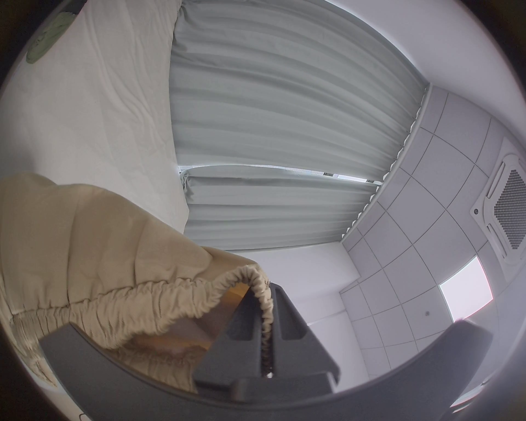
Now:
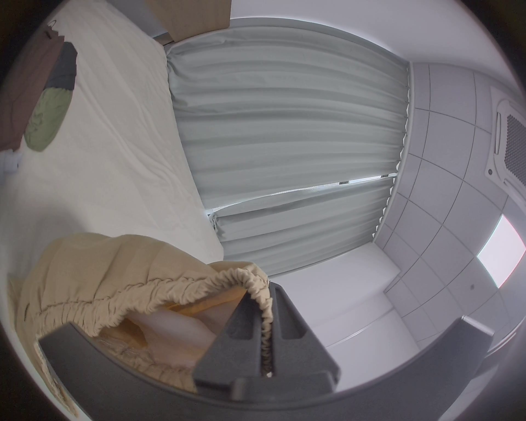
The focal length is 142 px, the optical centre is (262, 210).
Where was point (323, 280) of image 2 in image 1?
[284, 266]
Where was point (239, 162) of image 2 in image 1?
[224, 121]
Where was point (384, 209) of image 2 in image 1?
[360, 213]
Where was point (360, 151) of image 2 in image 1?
[352, 149]
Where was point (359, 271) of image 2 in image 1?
[321, 266]
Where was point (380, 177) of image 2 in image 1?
[365, 181]
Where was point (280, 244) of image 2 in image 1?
[248, 220]
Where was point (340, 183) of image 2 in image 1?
[324, 174]
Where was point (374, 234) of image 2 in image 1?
[343, 235]
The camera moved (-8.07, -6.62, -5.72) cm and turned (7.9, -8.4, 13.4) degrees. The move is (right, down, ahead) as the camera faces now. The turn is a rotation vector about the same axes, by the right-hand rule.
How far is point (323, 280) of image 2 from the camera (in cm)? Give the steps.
In image 1: (284, 266)
Lens distortion: too large to triangulate
Depth ≈ 193.6 cm
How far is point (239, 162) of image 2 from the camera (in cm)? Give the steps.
In image 1: (224, 121)
Lens distortion: too large to triangulate
Depth ≈ 112.8 cm
